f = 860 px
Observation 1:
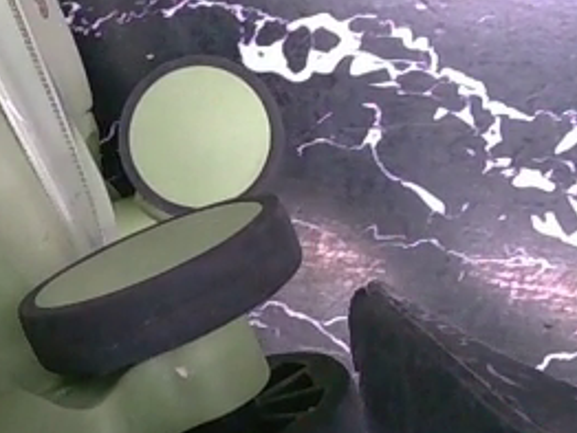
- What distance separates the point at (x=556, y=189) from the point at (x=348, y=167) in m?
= 0.08
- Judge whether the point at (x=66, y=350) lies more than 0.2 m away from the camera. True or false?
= false
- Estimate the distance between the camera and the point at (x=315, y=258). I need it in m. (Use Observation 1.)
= 0.34
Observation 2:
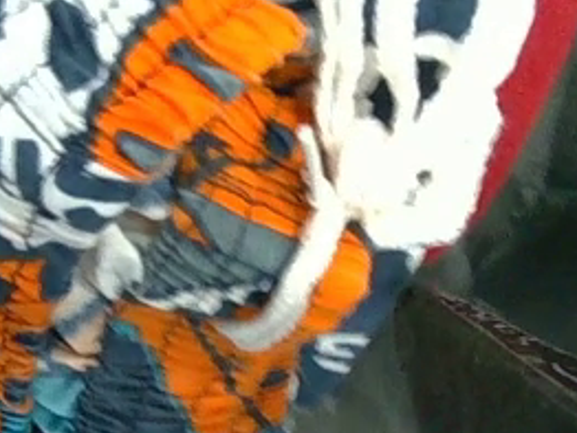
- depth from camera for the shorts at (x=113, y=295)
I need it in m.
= 0.12
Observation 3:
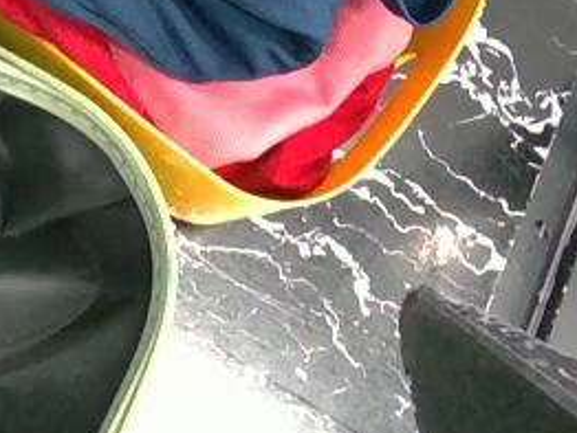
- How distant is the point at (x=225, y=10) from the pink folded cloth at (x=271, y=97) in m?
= 0.05
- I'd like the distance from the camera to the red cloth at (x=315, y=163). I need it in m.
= 0.40
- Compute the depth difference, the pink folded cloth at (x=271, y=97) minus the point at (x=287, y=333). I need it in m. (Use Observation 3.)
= -0.11
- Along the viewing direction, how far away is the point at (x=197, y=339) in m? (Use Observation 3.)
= 0.46
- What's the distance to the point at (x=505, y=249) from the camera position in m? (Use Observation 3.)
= 0.56
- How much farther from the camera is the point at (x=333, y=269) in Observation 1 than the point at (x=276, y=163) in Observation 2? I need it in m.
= 0.23
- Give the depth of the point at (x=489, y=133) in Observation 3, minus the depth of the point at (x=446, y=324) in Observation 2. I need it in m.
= 0.44
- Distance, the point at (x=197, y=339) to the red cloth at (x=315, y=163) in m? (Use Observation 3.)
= 0.13
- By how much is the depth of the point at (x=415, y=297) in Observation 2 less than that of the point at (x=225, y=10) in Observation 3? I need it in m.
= 0.19
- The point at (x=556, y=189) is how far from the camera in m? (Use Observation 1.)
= 0.34
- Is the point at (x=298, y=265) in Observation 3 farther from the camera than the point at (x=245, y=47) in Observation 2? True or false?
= true
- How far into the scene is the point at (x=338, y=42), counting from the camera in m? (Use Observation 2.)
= 0.11
